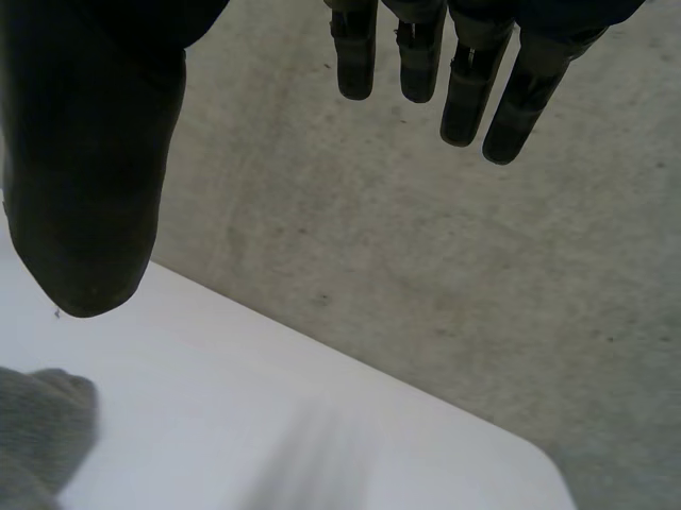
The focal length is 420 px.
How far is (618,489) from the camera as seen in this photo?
0.662 meters

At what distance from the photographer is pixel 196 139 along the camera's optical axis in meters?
0.713

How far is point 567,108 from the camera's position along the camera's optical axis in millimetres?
592

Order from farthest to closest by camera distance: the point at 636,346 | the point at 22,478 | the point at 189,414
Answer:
1. the point at 636,346
2. the point at 189,414
3. the point at 22,478

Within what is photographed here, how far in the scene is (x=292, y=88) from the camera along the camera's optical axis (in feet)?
2.189

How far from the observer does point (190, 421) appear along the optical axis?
0.436 metres

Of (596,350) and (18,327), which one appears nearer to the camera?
(18,327)

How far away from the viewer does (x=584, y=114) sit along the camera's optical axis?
0.589 metres

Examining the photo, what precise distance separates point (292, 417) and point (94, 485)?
222mm

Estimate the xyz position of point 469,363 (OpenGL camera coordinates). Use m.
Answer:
(0.217, -0.183, -0.681)

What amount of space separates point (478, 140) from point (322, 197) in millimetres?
254

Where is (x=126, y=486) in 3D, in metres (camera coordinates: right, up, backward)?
(-0.174, -0.194, -0.343)

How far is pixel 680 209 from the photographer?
1.911 ft

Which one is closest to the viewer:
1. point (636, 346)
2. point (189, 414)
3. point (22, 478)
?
point (22, 478)

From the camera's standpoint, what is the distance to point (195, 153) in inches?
28.26

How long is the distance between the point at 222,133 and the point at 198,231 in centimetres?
17.5

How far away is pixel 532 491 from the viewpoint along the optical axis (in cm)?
55.3

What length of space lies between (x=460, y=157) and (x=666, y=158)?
278 mm

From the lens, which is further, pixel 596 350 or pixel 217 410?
pixel 596 350

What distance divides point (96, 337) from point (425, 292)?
0.469 m

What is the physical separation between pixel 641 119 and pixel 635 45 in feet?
0.325

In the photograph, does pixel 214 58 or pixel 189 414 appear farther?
pixel 214 58

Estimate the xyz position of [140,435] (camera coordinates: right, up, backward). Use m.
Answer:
(-0.186, -0.175, -0.395)
